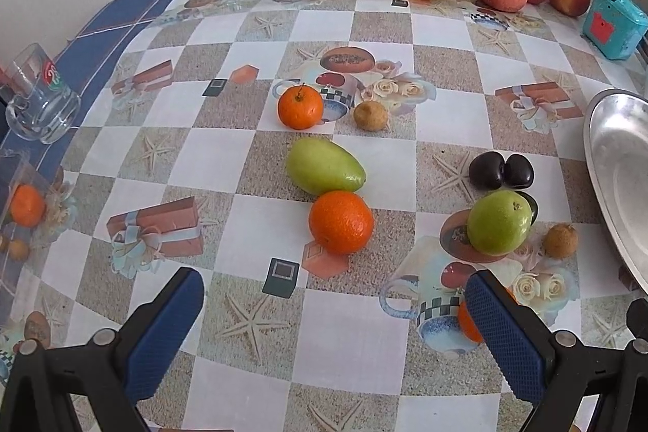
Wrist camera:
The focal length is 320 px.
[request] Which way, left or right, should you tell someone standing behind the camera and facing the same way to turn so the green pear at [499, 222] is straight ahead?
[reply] right
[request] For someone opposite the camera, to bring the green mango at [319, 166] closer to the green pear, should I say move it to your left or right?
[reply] left
